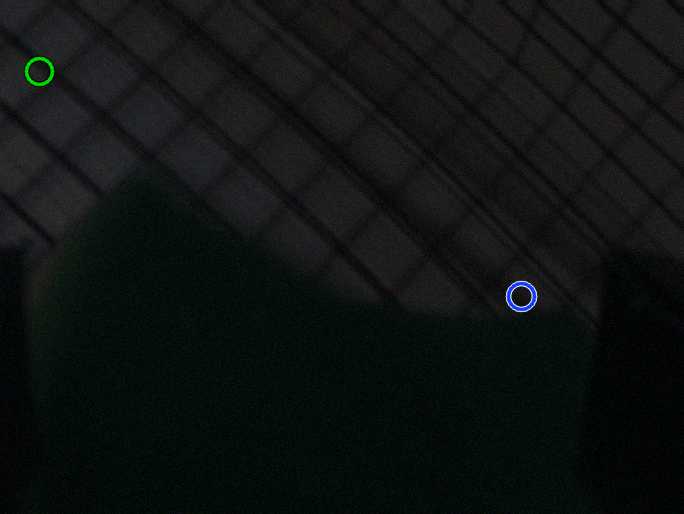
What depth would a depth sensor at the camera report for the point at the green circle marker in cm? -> roughly 19.6 centimetres
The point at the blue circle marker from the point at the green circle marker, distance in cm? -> roughly 10.5 centimetres
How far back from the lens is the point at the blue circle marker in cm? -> roughly 19.4 centimetres
